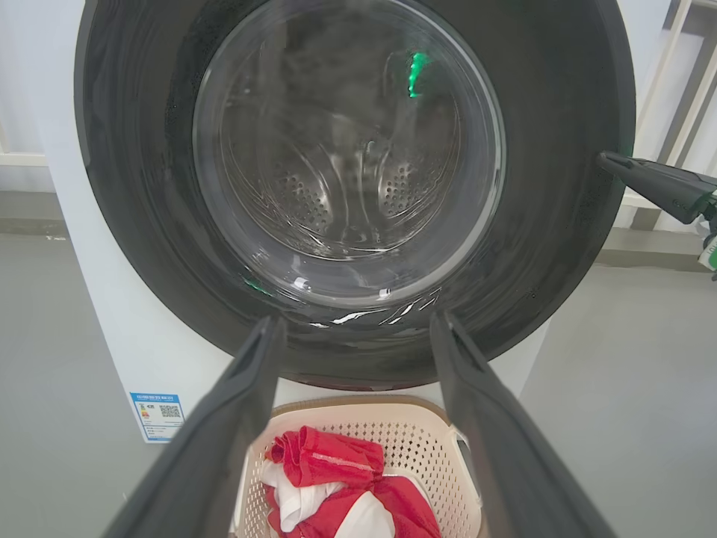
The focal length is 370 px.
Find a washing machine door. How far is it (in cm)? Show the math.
Pixel: (548, 187)
Edge pixels: (94, 195), (622, 195)
Span in pixels = 622 - 94 = 528 px
Real span ~ 49.2 cm
Depth = focal length * real span / span in pixels = 370 * 49.2 / 528 = 34.5 cm
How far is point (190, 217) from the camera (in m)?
0.387
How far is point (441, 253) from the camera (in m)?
0.435
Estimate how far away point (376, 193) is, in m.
0.432
